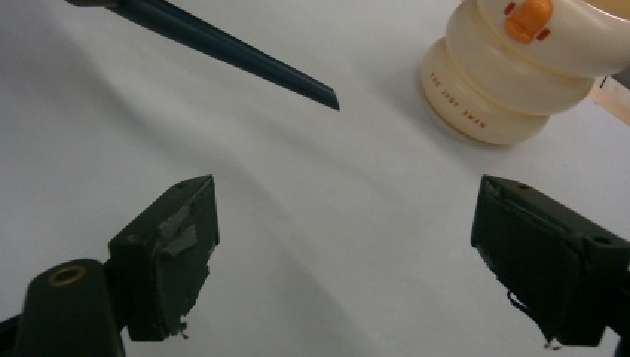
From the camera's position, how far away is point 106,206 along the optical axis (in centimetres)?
14.5

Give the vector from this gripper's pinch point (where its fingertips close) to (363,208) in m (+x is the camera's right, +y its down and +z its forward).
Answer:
(0.019, 0.008, 0.068)

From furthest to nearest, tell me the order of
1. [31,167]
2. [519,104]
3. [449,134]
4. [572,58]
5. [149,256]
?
[449,134] > [519,104] > [572,58] > [31,167] > [149,256]

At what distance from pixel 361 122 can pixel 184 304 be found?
0.168 m

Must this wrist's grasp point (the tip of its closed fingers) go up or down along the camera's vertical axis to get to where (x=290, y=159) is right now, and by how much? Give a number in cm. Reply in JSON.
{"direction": "up", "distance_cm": 1.9}

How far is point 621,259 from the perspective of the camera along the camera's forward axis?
0.061m

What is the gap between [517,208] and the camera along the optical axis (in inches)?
3.11

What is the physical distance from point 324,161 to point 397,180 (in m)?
0.047

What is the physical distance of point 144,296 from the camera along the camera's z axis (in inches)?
2.55

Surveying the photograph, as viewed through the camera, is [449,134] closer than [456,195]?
No

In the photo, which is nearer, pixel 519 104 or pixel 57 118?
pixel 57 118

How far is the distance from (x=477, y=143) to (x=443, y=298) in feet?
0.413

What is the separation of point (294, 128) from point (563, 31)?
0.149 m

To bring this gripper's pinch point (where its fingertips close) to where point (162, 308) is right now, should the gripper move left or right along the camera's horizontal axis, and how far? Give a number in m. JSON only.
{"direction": "left", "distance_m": 0.040}

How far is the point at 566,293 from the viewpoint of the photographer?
66 mm

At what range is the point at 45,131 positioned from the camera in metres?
0.155

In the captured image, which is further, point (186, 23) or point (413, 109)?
point (413, 109)

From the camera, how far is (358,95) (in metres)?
0.229

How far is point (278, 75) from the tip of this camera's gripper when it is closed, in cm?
5.5

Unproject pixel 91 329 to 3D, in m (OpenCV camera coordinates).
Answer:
(-0.034, 0.023, 0.049)

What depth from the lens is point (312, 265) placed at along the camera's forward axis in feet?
0.512

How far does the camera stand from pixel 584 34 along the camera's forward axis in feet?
0.528

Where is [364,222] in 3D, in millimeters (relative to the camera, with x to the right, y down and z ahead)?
(28, 24, 177)

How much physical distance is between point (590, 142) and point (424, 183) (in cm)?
19.5

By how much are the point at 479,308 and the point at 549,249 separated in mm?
117

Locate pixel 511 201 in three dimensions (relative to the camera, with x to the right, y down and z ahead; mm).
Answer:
(50, 6, 82)

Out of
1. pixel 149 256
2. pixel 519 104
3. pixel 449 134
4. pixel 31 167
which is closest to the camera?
pixel 149 256
